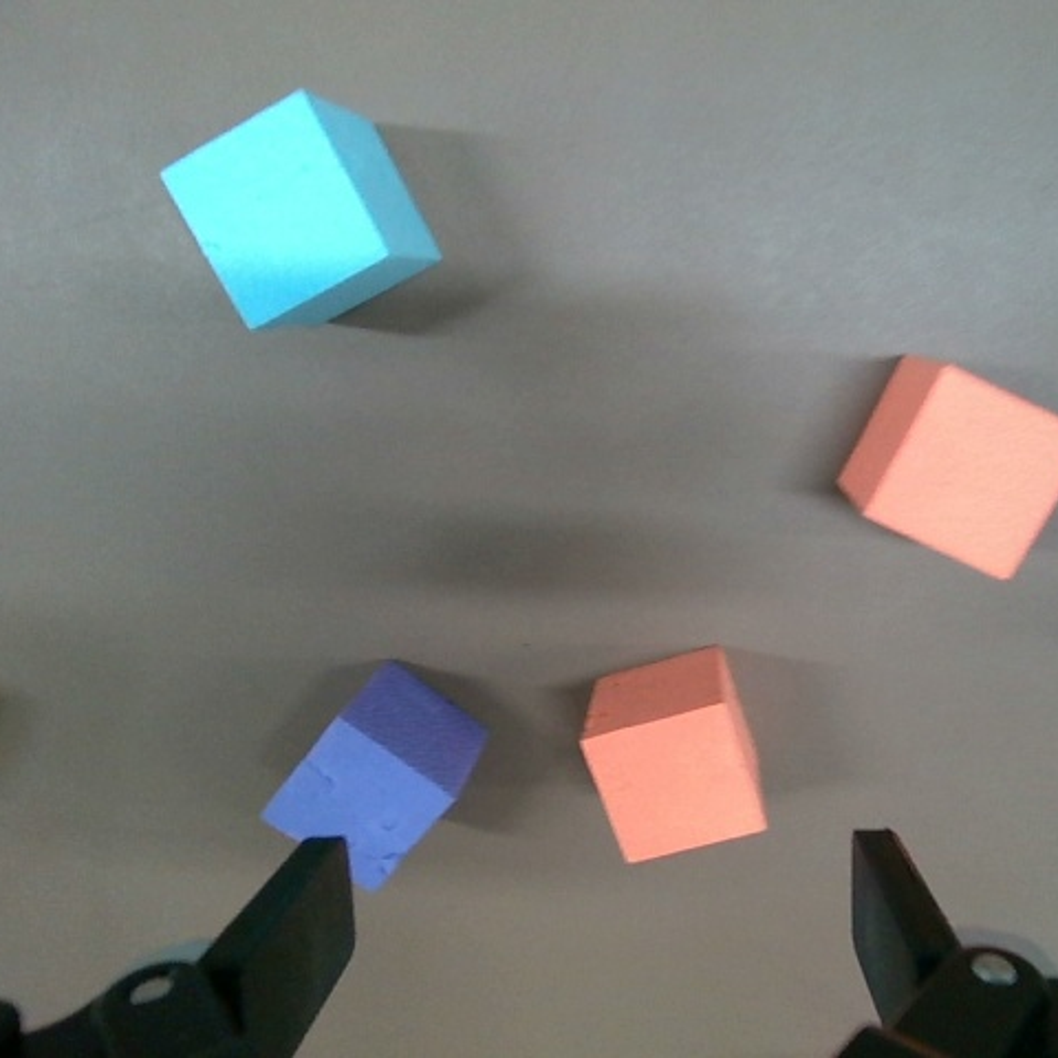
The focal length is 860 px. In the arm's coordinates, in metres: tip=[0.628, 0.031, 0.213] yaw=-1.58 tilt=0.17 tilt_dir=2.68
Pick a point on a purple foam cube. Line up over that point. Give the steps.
Purple foam cube: at (393, 761)
Spot straight below the gripper: (667, 536)
Offset right in the image ≈ -0.108 m
Offset up in the image ≈ -0.079 m
Image right, in the arm's axes = (cos(yaw), sin(yaw)) = (cos(-1.58), sin(-1.58)) = (-0.009, -1.000)
Image up, in the arm's axes = (-sin(yaw), cos(yaw)) = (1.000, -0.009)
Move = offset right · image right + offset up · image up = -0.108 · (-0.009, -1.000) + (-0.079) · (1.000, -0.009) = (-0.078, 0.109) m
New position = tip + move = (0.628, 0.031) + (-0.078, 0.109) = (0.550, 0.140) m
Length of the move = √((-0.078)² + 0.109²) = 0.134 m
Lined up before the move (within 0.02 m)? 0.134 ≥ 0.02, so no
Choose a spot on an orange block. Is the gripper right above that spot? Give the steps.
Orange block: at (959, 463)
Spot straight below the gripper: (667, 536)
Offset right in the image ≈ 0.106 m
Offset up in the image ≈ 0.045 m
Image right, in the arm's axes = (cos(yaw), sin(yaw)) = (cos(-1.58), sin(-1.58)) = (-0.009, -1.000)
Image up, in the arm's axes = (-sin(yaw), cos(yaw)) = (1.000, -0.009)
Move = offset right · image right + offset up · image up = 0.106 · (-0.009, -1.000) + 0.045 · (1.000, -0.009) = (0.044, -0.106) m
New position = tip + move = (0.628, 0.031) + (0.044, -0.106) = (0.672, -0.075) m
Length of the move = √(0.044² + (-0.106)²) = 0.115 m
Lined up (within 0.02 m)? 0.115 ≥ 0.02, so no
